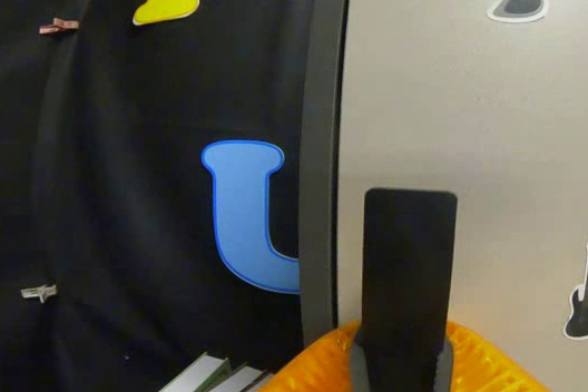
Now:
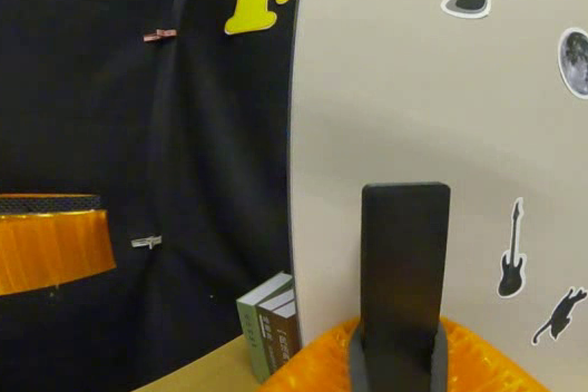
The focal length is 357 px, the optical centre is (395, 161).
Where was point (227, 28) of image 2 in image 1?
[137, 17]
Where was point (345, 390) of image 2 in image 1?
on the gripper
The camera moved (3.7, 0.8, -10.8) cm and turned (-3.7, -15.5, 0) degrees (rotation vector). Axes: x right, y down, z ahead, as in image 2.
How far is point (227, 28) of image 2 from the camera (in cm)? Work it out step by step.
Match in image 1: (137, 17)
Lens distortion: too large to triangulate
Depth by eye ≈ 74.7 cm
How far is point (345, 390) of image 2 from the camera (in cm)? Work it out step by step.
Match in image 1: it moves with the camera, so can't triangulate
Depth by eye ≈ 8.4 cm
